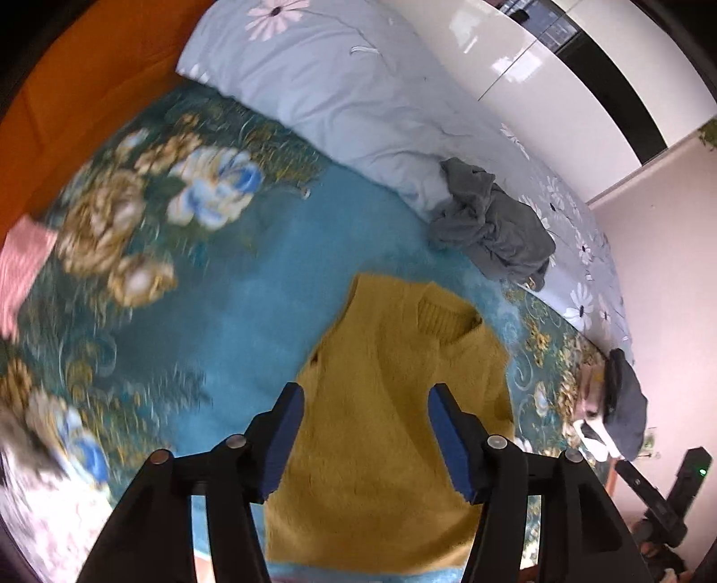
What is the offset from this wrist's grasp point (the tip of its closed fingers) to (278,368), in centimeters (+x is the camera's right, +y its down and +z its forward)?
(-11.4, 5.1, 23.9)

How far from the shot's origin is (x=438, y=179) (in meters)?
0.531

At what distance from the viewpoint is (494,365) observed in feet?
1.642

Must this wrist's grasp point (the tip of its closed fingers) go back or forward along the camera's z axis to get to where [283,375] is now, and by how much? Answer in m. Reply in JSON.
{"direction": "forward", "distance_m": 0.238}

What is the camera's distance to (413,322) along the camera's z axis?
1.483 ft

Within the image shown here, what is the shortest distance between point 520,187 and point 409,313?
580mm

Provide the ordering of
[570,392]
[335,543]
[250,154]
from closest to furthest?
[335,543], [250,154], [570,392]

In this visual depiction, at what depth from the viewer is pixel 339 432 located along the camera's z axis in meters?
0.357

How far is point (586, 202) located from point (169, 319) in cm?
189.9

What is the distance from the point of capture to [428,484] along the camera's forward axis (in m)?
0.365

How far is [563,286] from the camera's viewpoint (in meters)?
0.618

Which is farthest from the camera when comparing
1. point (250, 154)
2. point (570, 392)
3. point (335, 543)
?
point (570, 392)

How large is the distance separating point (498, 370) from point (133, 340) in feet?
2.095

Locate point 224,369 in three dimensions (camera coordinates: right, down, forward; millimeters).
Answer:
(-184, 83, 337)

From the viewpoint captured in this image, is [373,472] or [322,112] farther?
[322,112]

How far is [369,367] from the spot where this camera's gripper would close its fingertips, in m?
0.267

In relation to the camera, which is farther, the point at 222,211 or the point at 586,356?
the point at 586,356

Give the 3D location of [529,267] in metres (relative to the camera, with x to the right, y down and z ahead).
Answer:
(0.386, -0.093, 0.542)

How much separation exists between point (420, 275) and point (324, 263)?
0.179m

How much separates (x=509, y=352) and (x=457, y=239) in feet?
0.878

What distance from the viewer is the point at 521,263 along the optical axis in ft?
1.759

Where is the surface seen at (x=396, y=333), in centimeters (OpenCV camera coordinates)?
(5.6, 4.0, 42.7)

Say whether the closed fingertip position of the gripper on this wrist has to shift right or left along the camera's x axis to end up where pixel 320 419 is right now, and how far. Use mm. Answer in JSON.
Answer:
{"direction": "left", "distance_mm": 55}

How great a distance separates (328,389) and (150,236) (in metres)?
0.366

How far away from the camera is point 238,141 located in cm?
43.0

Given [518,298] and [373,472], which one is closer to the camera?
[373,472]

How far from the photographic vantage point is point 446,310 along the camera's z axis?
49.5 centimetres
